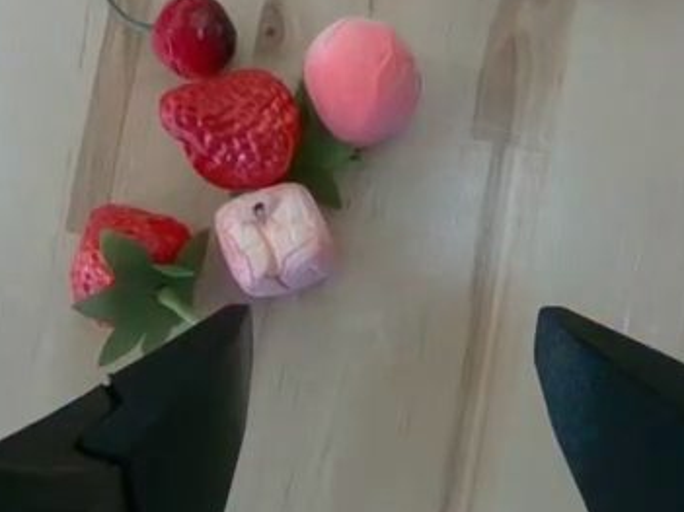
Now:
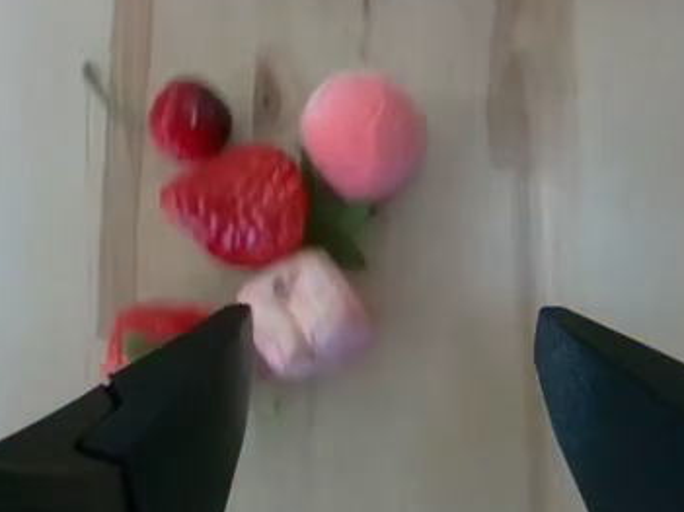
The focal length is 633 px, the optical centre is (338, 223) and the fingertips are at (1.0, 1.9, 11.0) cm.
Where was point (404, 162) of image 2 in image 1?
[397, 115]
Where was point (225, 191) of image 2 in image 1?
[223, 111]
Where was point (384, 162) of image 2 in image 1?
[380, 112]
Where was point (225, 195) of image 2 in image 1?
[222, 115]
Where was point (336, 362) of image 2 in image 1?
[300, 288]
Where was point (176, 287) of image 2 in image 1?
[155, 193]
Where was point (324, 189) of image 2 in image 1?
[317, 127]
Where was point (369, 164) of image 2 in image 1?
[366, 111]
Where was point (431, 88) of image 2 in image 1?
[430, 50]
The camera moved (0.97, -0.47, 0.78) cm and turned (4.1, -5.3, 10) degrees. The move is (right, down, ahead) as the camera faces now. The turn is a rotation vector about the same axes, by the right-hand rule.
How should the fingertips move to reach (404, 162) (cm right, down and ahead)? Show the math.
In image 1: (397, 115)
Lens distortion: small
With the camera's turn undone = (397, 115) rotated by (-4.1, 5.3, -10) degrees = (440, 146)
Shift in x = 440 - 404 = 36 px
Pixels from centre = 440 - 338 = 102 px
Depth = (focal length * move right - pixels from centre * move ahead) / shift = (633 * 0.97 - 102 * 0.78) / 36 = (614.01 - 79.56) / 36 = 534.45 / 36 = 14.8 cm
Right of the camera = (x - centre x) * depth / focal length = (404 - 338) * 14.8 / 633 = 1.5 cm
Down from the camera = (y - centre y) * depth / focal length = (162 - 223) * 14.8 / 633 = -1.4 cm
Offset = (right, down, depth) - fingertips = (1.5, -1.4, 14.8) - (1.0, 1.9, 11.0) = (0.5, -3.3, 3.8) cm
Between the fingers? no
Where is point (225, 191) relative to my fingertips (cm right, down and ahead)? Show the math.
In image 1: (223, 111)
Lens distortion: small
With the camera's turn undone = (223, 111) rotated by (-4.1, 5.3, -10) degrees = (270, 174)
Shift in x = 270 - 225 = 45 px
Pixels from centre = 270 - 338 = -68 px
Depth = (focal length * move right - pixels from centre * move ahead) / shift = (633 * 0.97 - (-68) * 0.78) / 45 = (614.01 - (-53.04)) / 45 = 667.05 / 45 = 14.8 cm
Right of the camera = (x - centre x) * depth / focal length = (225 - 338) * 14.8 / 633 = -2.6 cm
Down from the camera = (y - centre y) * depth / focal length = (191 - 223) * 14.8 / 633 = -0.7 cm
Offset = (right, down, depth) - fingertips = (-2.6, -0.7, 14.8) - (1.0, 1.9, 11.0) = (-3.6, -2.6, 3.8) cm
Between the fingers? no
